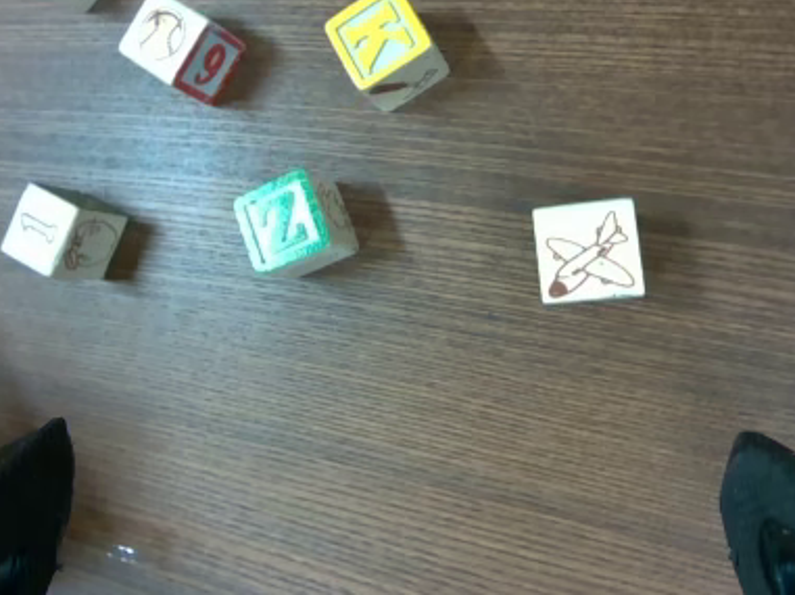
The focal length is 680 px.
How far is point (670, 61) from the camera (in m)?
0.23
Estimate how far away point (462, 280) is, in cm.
24.4
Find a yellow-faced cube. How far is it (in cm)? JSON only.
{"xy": [384, 44], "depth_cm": 23.0}
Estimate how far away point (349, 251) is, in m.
0.25
